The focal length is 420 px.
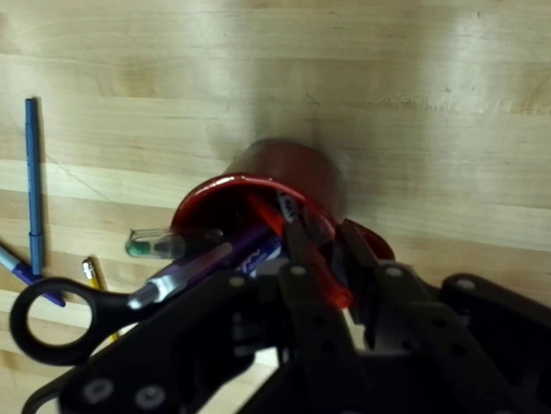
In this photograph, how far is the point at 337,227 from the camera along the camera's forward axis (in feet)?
0.565

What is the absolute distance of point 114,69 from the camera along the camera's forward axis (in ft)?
0.875

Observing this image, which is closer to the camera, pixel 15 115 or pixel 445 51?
pixel 445 51

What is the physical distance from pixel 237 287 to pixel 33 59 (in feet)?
0.832

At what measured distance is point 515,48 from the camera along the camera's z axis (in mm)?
219

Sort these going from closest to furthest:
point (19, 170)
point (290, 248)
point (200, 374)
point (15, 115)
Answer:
point (200, 374) → point (290, 248) → point (15, 115) → point (19, 170)

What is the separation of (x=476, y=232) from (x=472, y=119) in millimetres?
69

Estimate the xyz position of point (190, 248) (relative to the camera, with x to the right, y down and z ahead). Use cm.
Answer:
(-4.0, 1.9, 19.4)

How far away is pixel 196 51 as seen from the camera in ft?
0.824

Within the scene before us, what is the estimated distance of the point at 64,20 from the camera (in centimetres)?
26.0

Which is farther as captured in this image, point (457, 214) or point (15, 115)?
point (15, 115)

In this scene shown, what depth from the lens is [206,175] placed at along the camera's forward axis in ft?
0.936

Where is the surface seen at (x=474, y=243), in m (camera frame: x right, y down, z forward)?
(0.121, 0.022, 0.266)

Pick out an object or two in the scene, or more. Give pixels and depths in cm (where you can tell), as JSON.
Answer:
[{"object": "red cup", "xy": [290, 163], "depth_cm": 21.7}, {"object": "table", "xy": [143, 124], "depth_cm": 27.8}, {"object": "orange pen", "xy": [330, 283]}, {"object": "purple pen", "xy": [206, 265]}, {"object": "yellow pencil", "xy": [94, 280]}]

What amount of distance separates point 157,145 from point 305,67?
11.2 centimetres

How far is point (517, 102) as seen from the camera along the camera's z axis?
0.751ft

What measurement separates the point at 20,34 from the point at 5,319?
27.4 cm

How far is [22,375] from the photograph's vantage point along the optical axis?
42.7 cm
